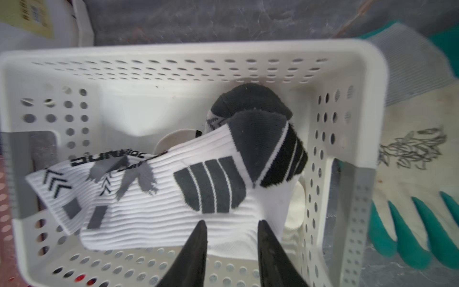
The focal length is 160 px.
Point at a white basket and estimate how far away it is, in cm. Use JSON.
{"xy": [128, 94], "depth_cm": 20.5}
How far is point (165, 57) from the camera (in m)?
0.114
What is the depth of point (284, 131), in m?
0.124
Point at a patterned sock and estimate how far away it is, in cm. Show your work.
Position in the image: (136, 198)
Edges: (80, 232), (302, 170)
Size in pixels = √((302 - 80)² + (232 - 170)²) = 230 px
Physical size ≈ 21.7 cm
Distance = focal length · physical size / size in pixels = 160 · 21.7 / 230 = 15.1 cm
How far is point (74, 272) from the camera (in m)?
0.171
